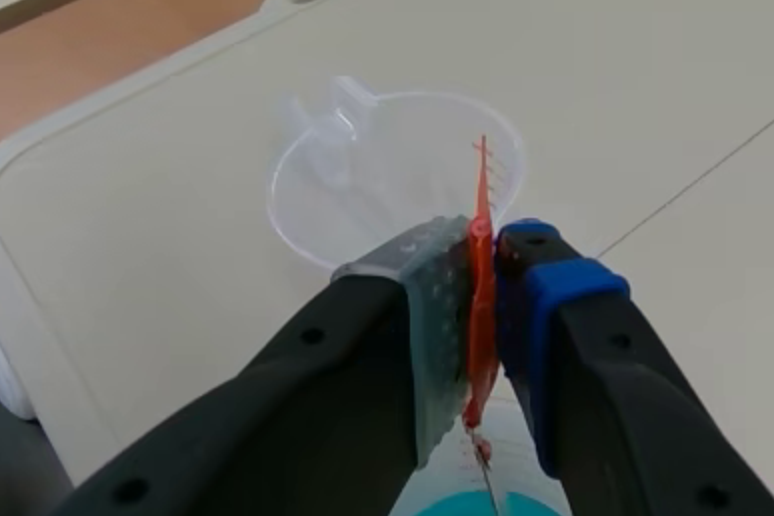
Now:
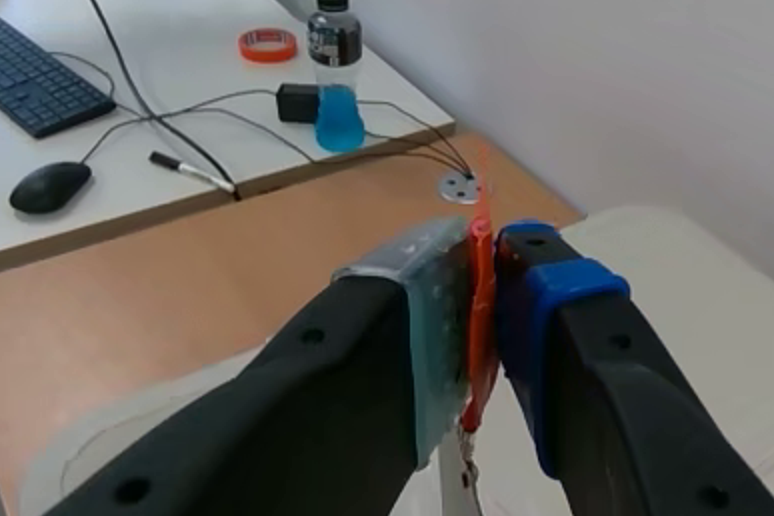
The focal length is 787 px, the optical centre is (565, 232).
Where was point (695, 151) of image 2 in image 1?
out of view
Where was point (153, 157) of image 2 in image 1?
out of view
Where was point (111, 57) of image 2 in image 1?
out of view
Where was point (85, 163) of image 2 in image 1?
out of view
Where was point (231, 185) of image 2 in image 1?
out of view
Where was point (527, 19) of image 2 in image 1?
out of view
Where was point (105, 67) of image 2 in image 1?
out of view
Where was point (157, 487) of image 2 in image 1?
on the gripper
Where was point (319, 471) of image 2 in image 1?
on the gripper
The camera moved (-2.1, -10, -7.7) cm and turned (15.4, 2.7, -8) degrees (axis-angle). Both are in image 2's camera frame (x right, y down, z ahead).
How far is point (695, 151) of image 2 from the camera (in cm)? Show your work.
In image 1: out of view, so can't triangulate
Depth: about 88.0 cm
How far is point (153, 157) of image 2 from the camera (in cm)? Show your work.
In image 1: out of view, so can't triangulate
Depth: about 104.2 cm
